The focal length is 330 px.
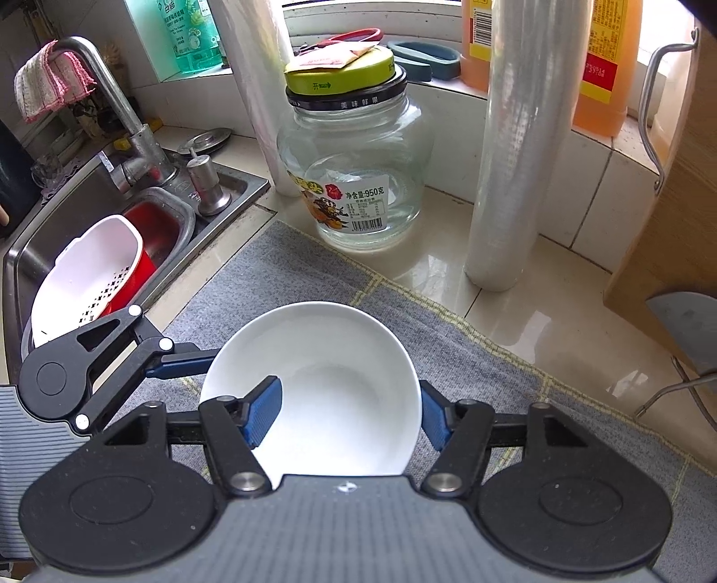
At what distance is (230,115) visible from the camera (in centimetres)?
40.7

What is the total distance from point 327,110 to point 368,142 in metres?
0.03

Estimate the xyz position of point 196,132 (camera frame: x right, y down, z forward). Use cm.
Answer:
(-26.4, -30.1, 47.7)

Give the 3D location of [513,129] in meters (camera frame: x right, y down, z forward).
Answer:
(0.082, -0.088, 0.133)

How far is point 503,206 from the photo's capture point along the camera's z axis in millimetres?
175

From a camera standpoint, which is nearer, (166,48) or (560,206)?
(560,206)

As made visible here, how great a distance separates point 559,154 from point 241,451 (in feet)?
0.62

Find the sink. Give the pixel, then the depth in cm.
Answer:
(69,214), 55.0 cm

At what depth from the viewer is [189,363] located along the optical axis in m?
0.15

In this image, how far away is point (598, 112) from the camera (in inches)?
5.89

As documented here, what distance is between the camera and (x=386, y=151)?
19.3cm

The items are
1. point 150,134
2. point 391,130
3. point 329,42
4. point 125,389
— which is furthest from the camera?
point 150,134

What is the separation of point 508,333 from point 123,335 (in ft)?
0.79

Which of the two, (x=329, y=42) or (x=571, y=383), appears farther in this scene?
(x=329, y=42)

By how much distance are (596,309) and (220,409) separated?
265 millimetres

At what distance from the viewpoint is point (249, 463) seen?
0.198 feet

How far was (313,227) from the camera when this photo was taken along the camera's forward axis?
0.29m

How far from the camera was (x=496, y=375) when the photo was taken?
0.641 ft
